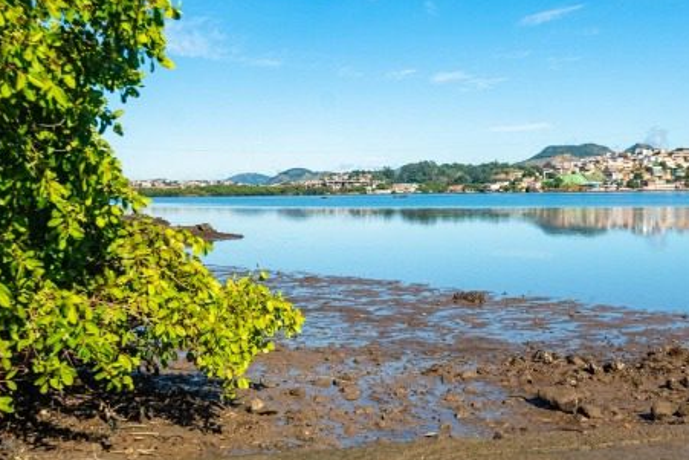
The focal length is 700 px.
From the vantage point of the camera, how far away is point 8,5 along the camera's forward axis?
6.89 metres

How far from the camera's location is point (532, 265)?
39.4m

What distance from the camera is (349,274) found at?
37.5 meters

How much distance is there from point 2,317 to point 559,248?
4588cm

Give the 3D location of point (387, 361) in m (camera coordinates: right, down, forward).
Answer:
(1.06, 3.24, 17.23)

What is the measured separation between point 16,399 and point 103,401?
1403 mm

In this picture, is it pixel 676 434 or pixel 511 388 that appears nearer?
pixel 676 434

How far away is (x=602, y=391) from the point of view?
13951mm

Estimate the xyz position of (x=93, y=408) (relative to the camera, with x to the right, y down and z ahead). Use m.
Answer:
(-4.20, 2.99, 11.79)

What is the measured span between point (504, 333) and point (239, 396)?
9986mm

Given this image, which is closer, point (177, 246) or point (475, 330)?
point (177, 246)

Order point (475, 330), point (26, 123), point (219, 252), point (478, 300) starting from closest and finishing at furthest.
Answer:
point (26, 123)
point (475, 330)
point (478, 300)
point (219, 252)

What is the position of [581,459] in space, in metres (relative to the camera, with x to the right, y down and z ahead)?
(3.38, 3.27, 9.95)

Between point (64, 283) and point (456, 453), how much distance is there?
6017 millimetres

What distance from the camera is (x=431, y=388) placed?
14.5 m

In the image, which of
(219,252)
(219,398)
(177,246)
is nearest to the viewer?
(177,246)

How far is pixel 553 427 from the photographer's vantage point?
11694 mm

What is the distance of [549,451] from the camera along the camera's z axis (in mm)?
10295

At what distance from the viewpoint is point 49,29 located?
7545 mm

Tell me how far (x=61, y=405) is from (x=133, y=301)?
12.3 ft

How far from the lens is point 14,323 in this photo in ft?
27.1

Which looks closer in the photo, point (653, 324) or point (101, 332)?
point (101, 332)

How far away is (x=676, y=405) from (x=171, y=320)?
9.06 meters
